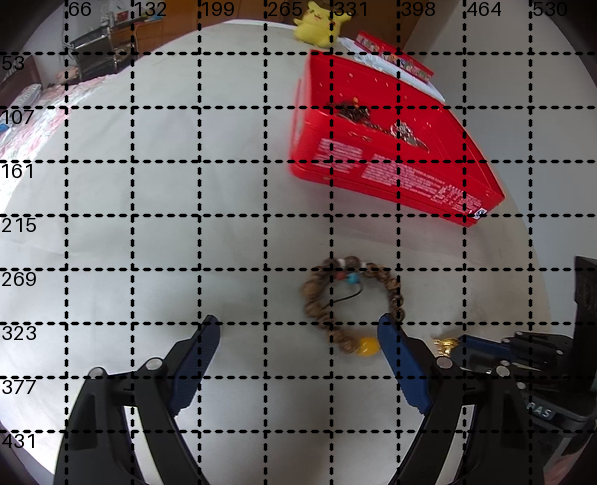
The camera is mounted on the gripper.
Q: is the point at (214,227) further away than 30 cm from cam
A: No
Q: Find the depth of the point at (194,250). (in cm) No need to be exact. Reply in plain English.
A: Measured from the camera, the point at (194,250) is 14 cm away.
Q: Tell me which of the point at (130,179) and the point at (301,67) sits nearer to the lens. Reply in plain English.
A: Depth-wise, of the point at (130,179) and the point at (301,67), the nearer is the point at (130,179).
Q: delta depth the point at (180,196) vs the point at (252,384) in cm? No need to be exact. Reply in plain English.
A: Along the optical axis, the point at (180,196) is offset behind the point at (252,384) by 4 cm.
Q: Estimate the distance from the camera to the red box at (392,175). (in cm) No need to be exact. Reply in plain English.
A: The depth at the red box at (392,175) is 18 cm.
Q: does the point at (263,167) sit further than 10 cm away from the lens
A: Yes
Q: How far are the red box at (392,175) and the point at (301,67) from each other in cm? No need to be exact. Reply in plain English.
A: The distance from the red box at (392,175) to the point at (301,67) is 34 cm.
